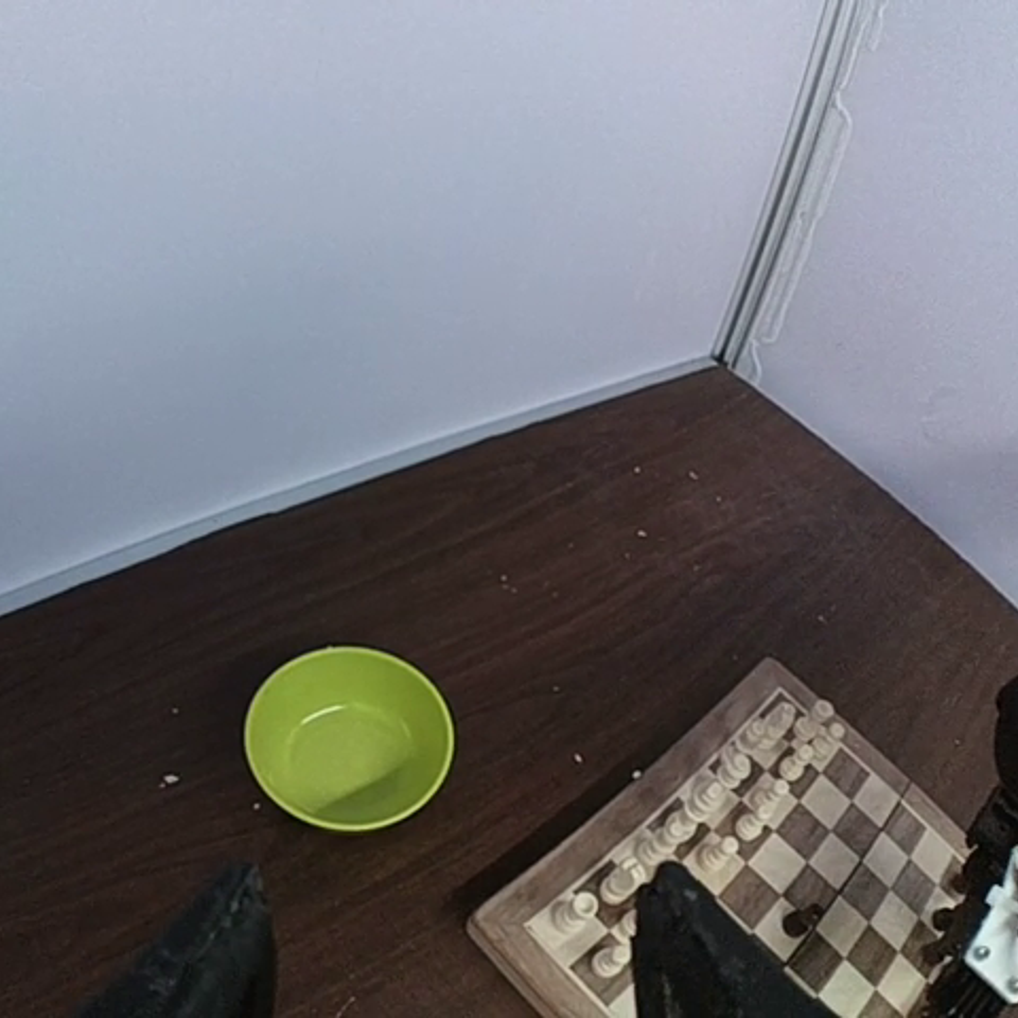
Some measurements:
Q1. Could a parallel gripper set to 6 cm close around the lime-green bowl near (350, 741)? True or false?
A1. False

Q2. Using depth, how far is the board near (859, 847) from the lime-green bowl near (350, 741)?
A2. 32.9 cm

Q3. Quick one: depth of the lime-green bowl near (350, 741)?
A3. 40.9 cm

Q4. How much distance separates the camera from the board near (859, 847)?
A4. 37.2 cm

